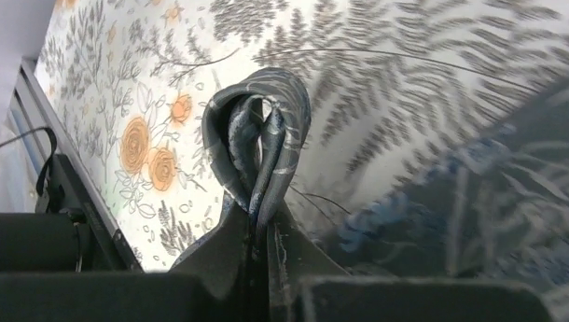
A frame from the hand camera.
the camera and the point at (221, 156) less than 6 centimeters apart? No.
Would the point at (159, 2) be more than 40 centimeters from the camera in this shot? No.
Of the point at (317, 205) and the point at (433, 183), which is a longer way from the camera? point at (317, 205)
For this image, is the point at (449, 85) less than 8 centimeters away from the camera? No.
Find the distance between the point at (46, 264) and the camera. Measure in centimetres. 25.7
what depth is the point at (346, 38) at
Measure in centimetres. 16.8
Using depth, how far is the point at (346, 38) from the point at (159, 2) (centimetres)? 16.2
